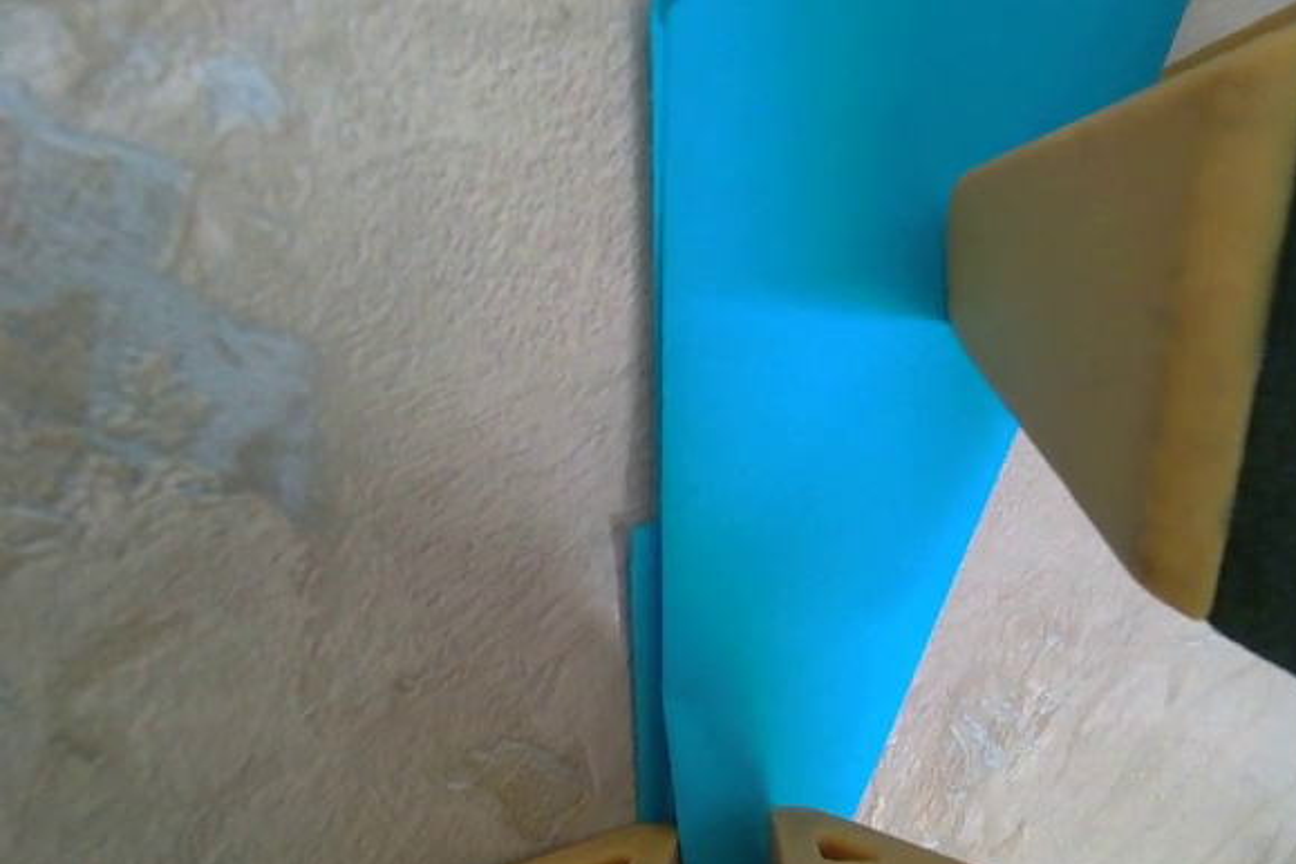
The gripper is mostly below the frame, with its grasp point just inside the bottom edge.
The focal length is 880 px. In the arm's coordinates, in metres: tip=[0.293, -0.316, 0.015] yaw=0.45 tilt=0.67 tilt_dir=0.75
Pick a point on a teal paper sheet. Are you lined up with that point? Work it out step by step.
Teal paper sheet: at (833, 428)
Where the gripper would land if lowered straight down: (714, 847)
Gap right in the image ≈ 0.011 m
Gap up in the image ≈ 0.046 m
Image right, in the arm's axes = (cos(yaw), sin(yaw)) = (cos(0.45), sin(0.45)) = (0.900, 0.435)
Image up, in the arm's axes = (-sin(yaw), cos(yaw)) = (-0.435, 0.900)
Move = gap right × image right + gap up × image up = 0.011 × (0.900, 0.435) + 0.046 × (-0.435, 0.900) = (-0.010, 0.046) m
Target = tip + move = (0.293, -0.316) + (-0.010, 0.046) = (0.283, -0.270) m
Length of the move = √((-0.010)² + 0.046²) = 0.047 m
Lined up (within 0.02 m)? 0.047 ≥ 0.02, so no
